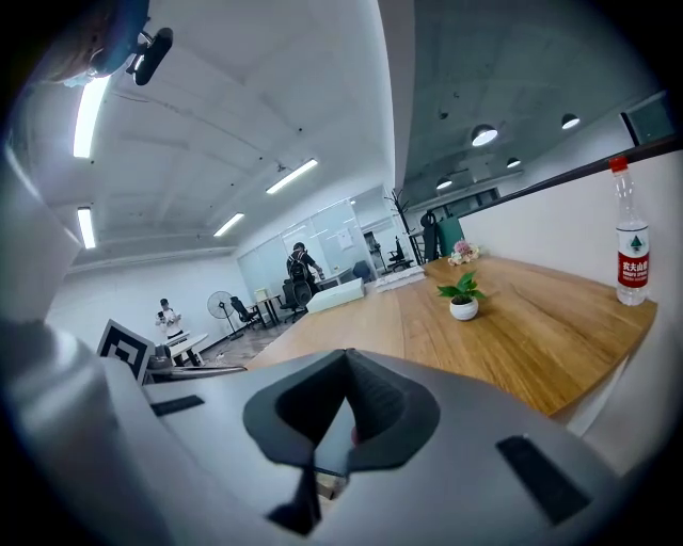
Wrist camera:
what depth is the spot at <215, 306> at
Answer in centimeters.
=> 370.1 centimeters.
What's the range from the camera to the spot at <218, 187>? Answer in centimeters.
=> 295.8 centimeters.
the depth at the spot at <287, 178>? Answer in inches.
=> 113.4 inches.
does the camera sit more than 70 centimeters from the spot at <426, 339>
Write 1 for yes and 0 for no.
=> 0
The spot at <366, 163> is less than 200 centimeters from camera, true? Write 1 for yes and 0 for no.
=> 0
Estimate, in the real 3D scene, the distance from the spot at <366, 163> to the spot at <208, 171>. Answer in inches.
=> 137.6 inches.
